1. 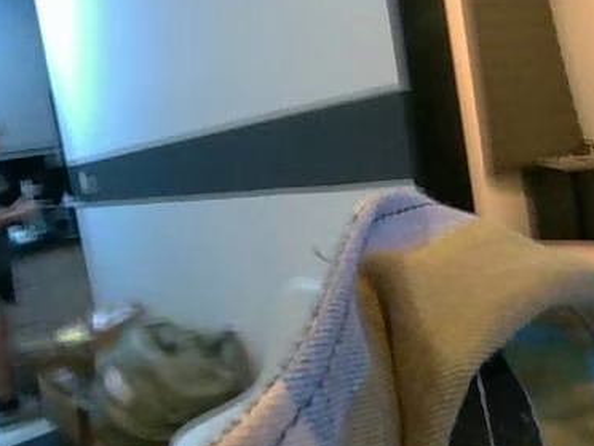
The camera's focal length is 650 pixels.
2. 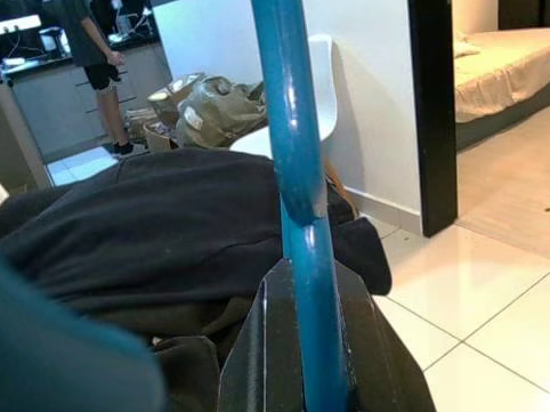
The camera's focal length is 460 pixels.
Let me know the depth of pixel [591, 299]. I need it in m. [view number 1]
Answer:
0.090 m
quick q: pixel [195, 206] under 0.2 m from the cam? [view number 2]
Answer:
No
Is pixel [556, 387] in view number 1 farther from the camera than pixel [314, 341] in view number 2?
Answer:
Yes
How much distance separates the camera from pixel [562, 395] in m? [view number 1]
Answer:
0.099 m
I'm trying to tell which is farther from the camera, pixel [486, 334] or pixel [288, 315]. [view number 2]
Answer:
Pixel [486, 334]
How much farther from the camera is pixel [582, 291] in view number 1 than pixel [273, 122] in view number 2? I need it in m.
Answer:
0.023 m
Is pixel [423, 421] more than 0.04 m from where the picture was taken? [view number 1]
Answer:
Yes
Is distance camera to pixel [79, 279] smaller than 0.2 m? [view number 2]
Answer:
No
